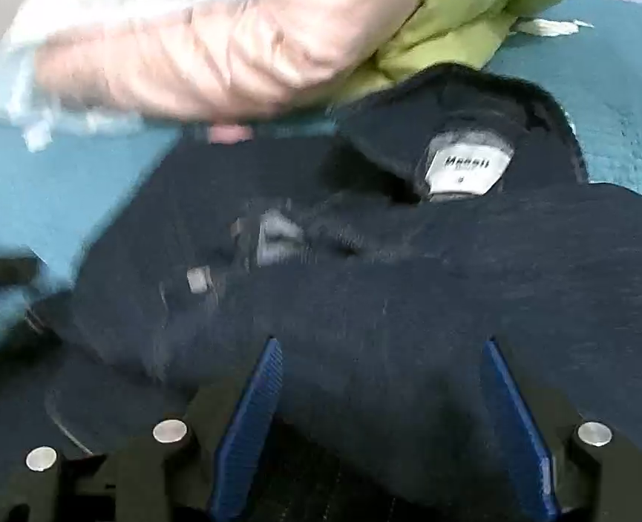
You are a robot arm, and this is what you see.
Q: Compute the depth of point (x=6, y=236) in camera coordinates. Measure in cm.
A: approximately 35.6 centimeters
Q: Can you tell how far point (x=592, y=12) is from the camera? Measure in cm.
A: approximately 62.3 centimeters
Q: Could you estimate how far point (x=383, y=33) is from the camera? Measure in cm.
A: approximately 37.7 centimeters
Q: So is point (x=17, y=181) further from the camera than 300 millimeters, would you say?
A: yes
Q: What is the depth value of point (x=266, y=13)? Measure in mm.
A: approximately 340 millimeters
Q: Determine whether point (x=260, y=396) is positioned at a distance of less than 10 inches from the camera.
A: yes
